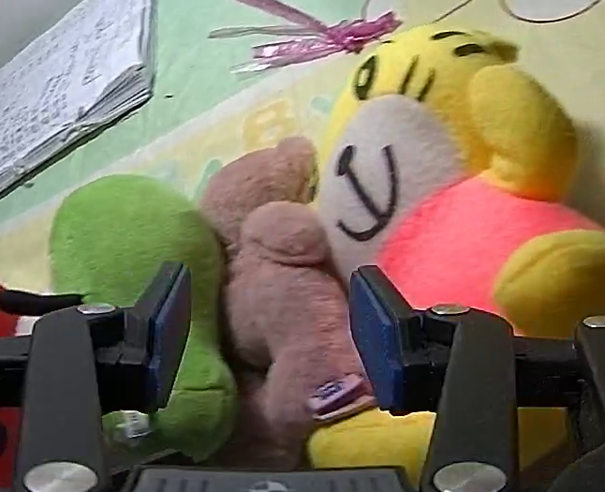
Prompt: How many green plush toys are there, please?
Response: One

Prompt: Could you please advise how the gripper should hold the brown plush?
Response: Gently, around its soft body

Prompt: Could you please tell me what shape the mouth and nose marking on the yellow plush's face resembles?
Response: An anchor or hook

Prompt: How far from the camera would you say the brown plush seen at (283, 294) is? Roughly is fine.
Response: 26 centimeters.

